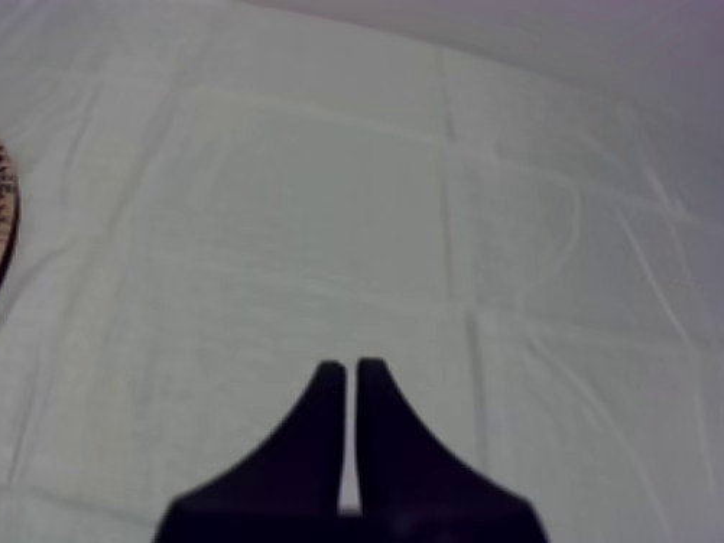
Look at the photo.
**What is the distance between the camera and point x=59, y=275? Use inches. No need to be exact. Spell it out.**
twelve inches

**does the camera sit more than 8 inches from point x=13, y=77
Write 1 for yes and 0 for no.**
1

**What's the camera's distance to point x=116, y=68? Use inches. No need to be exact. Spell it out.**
eighteen inches

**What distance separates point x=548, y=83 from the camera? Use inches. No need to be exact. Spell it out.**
twenty-four inches

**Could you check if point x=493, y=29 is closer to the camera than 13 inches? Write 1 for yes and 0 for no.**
0

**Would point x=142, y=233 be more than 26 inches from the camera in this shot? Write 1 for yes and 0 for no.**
0

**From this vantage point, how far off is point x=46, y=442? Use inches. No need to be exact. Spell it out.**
nine inches

